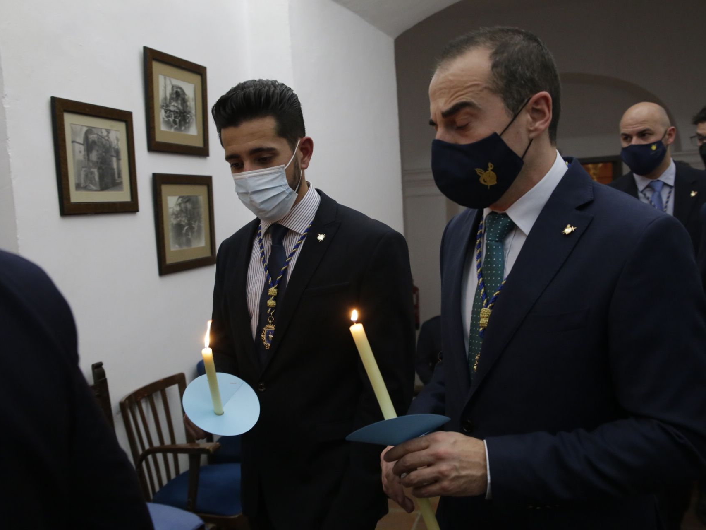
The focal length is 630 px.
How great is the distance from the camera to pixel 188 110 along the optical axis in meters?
3.45

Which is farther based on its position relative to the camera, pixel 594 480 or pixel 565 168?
pixel 565 168

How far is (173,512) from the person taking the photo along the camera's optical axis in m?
2.61

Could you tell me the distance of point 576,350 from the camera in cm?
113

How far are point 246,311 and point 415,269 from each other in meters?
6.71

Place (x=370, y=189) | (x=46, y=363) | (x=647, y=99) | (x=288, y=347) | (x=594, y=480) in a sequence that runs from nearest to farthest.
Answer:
(x=46, y=363), (x=594, y=480), (x=288, y=347), (x=370, y=189), (x=647, y=99)

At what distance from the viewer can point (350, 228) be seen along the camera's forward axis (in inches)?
75.4

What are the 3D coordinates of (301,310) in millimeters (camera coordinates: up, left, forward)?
(-131, 147, 1819)

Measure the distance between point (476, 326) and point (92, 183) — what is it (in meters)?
2.07

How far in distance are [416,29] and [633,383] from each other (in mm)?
7857

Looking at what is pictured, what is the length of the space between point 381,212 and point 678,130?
15.5 feet

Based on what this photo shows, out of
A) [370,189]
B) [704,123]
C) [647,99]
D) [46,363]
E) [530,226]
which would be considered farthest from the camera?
[647,99]

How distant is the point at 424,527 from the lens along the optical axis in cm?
385

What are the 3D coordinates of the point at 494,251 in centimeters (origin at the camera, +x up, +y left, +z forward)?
(3, -30, 134)

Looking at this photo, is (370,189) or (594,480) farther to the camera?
(370,189)

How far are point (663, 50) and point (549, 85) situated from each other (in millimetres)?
7298

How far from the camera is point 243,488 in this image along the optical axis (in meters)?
1.92

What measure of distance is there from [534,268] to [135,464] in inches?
96.4

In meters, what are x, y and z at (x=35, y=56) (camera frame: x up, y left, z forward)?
(0.81, 1.23, 2.48)

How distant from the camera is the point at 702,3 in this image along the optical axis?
286 inches

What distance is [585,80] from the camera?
26.4 feet

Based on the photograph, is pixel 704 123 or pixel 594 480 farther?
pixel 704 123

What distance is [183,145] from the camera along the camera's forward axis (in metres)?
3.39
